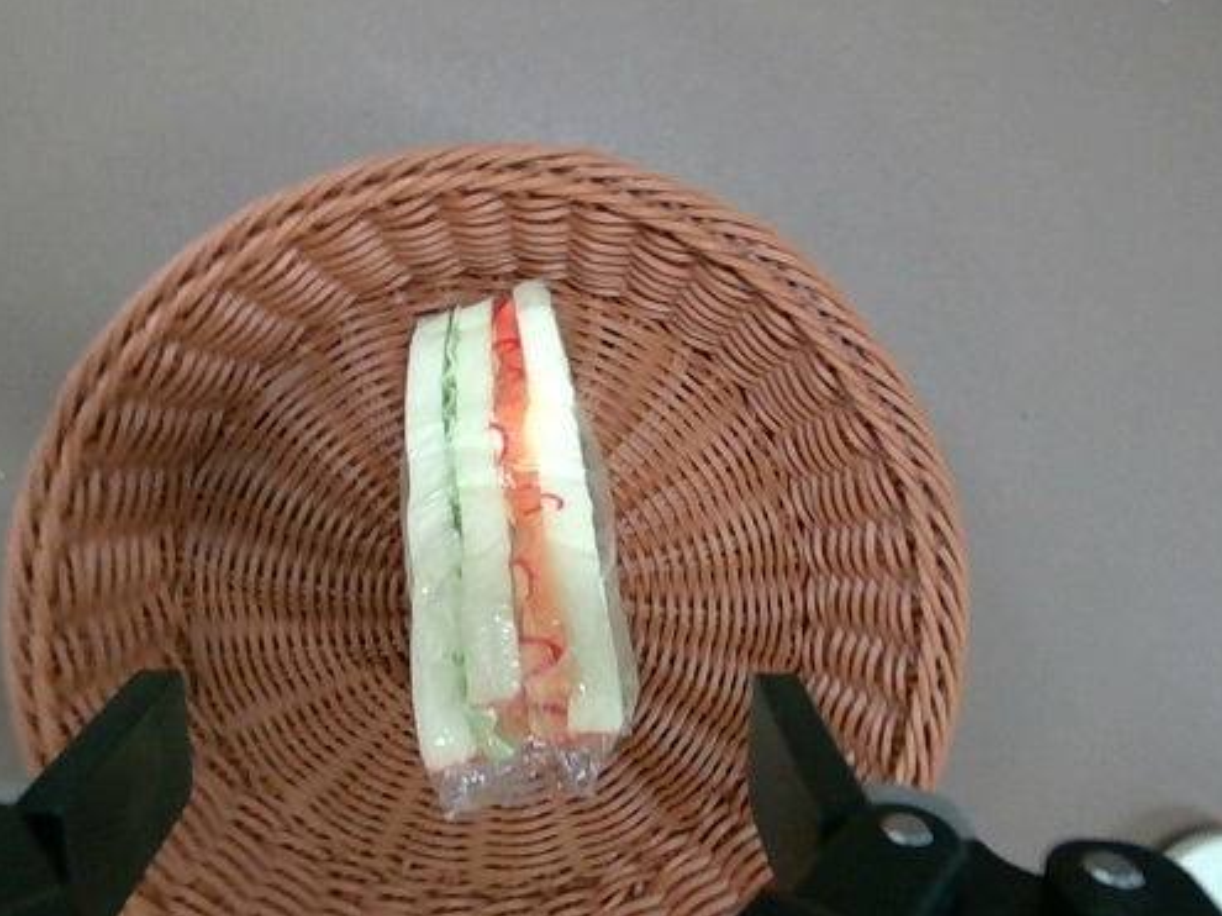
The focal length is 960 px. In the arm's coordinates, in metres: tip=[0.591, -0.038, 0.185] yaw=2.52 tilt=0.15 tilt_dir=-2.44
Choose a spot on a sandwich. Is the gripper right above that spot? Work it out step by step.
Sandwich: at (504, 559)
Going straight down, the gripper lands at: (485, 593)
Offset right in the image ≈ 0.004 m
Offset up in the image ≈ 0.007 m
Image right, in the arm's axes = (cos(yaw), sin(yaw)) = (cos(2.52), sin(2.52)) = (-0.813, 0.582)
Image up, in the arm's axes = (-sin(yaw), cos(yaw)) = (-0.582, -0.813)
Move = offset right × image right + offset up × image up = 0.004 × (-0.813, 0.582) + 0.007 × (-0.582, -0.813) = (-0.007, -0.003) m
New position = tip + move = (0.591, -0.038) + (-0.007, -0.003) = (0.584, -0.041) m
Distance to move = √((-0.007)² + (-0.003)²) = 0.008 m
Lined up (within 0.02 m)? 0.008 < 0.02, so yes
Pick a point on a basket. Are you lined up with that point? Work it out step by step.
Basket: at (220, 420)
Going straight down, the gripper lands at: (485, 593)
Offset right in the image ≈ -0.093 m
Offset up in the image ≈ 0.037 m
Image right, in the arm's axes = (cos(yaw), sin(yaw)) = (cos(2.52), sin(2.52)) = (-0.813, 0.582)
Image up, in the arm's axes = (-sin(yaw), cos(yaw)) = (-0.582, -0.813)
Move = offset right × image right + offset up × image up = -0.093 × (-0.813, 0.582) + 0.037 × (-0.582, -0.813) = (0.054, -0.084) m
New position = tip + move = (0.591, -0.038) + (0.054, -0.084) = (0.645, -0.122) m
Distance to move = √(0.054² + (-0.084)²) = 0.100 m
Lined up (within 0.02 m)? 0.100 ≥ 0.02, so no
